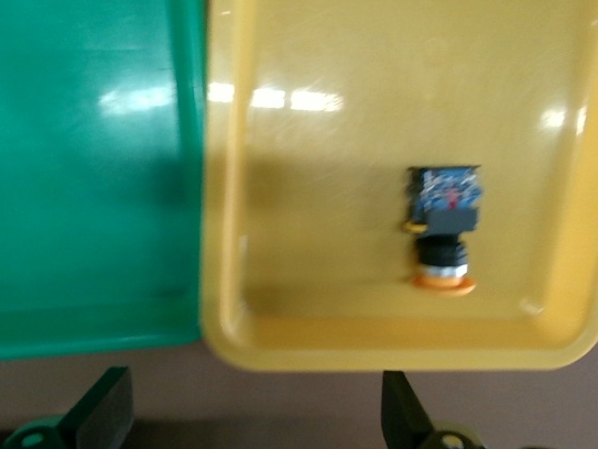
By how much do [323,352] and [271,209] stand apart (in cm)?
9.4

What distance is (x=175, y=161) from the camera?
0.25m

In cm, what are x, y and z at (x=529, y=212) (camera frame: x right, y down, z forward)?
(15.6, -0.8, 29.2)

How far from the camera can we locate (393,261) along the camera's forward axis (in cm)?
28.5

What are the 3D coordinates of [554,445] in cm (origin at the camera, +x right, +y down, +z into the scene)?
(20.2, 17.4, 33.7)

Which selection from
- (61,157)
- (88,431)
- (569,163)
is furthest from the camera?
(569,163)

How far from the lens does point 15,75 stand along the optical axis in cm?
22.9

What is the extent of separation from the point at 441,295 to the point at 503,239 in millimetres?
57

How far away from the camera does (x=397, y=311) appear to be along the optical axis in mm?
293

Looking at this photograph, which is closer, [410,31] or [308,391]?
[410,31]

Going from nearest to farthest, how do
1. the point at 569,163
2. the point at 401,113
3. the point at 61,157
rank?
the point at 61,157 → the point at 401,113 → the point at 569,163

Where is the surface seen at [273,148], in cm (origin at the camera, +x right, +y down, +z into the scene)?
(-1.5, -4.6, 25.7)

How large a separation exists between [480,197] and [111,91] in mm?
238

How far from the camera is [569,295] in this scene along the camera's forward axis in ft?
0.97

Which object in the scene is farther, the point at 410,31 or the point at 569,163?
the point at 569,163

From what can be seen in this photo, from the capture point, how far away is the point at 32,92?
232 millimetres

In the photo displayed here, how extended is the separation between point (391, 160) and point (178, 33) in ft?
0.47

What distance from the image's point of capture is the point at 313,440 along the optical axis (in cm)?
30.5

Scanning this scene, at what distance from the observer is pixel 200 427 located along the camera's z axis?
0.950ft

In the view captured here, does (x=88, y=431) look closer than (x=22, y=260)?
Yes

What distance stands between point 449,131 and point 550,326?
0.511 feet

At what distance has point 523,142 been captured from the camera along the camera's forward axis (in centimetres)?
28.0

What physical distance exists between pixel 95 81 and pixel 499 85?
0.24 m
